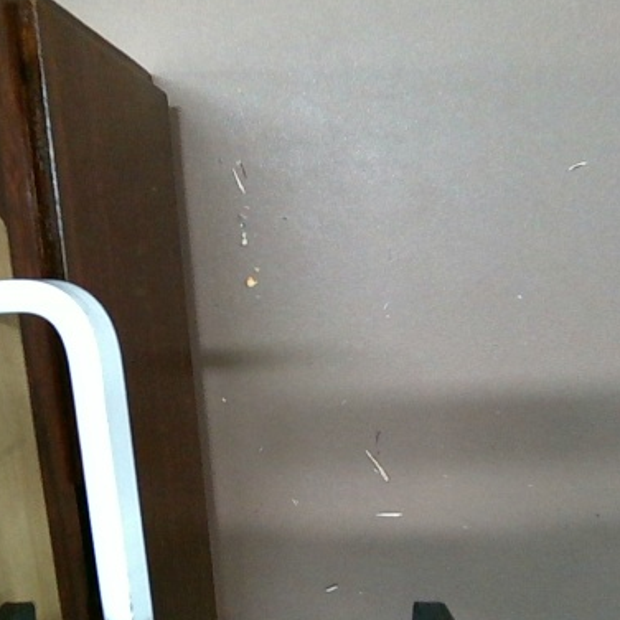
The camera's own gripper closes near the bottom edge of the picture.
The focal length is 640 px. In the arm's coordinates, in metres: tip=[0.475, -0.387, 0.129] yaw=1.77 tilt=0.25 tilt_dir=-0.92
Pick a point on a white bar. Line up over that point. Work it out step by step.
White bar: pixel (108, 470)
Spot straight below the gripper: (308, 456)
Error right in the picture ≈ -0.023 m
Error up in the picture ≈ 0.043 m (measured in the arm's xy plane; from this camera angle, the point appears below the landing spot)
Picture right, in the arm's axes = (cos(yaw), sin(yaw)) = (cos(1.77), sin(1.77)) = (-0.198, 0.980)
Picture up, in the arm's axes = (-sin(yaw), cos(yaw)) = (-0.980, -0.198)
Move = error right * picture right + error up * picture up = -0.023 * (-0.198, 0.980) + 0.043 * (-0.980, -0.198) = (-0.038, -0.031) m
Goal = tip + move = (0.475, -0.387) + (-0.038, -0.031) = (0.437, -0.418) m
Distance to move = sqrt((-0.038)^2 + (-0.031)^2) = 0.049 m
Already lined up (within 0.02 m)? 0.049 >= 0.02, so no
